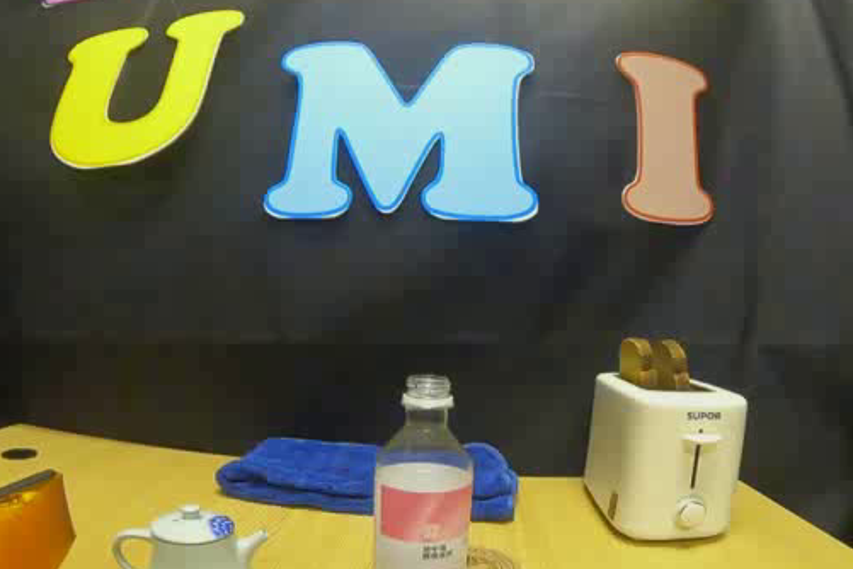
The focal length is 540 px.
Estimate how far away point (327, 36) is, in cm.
63.2
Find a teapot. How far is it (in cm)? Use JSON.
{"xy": [200, 559], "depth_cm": 29.8}
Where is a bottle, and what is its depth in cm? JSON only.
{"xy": [426, 474], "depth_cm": 27.9}
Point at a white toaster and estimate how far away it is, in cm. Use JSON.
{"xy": [661, 469], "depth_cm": 44.5}
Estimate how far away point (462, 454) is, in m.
0.296
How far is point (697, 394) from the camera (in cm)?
46.1
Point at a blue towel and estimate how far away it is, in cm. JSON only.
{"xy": [298, 469], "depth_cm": 55.9}
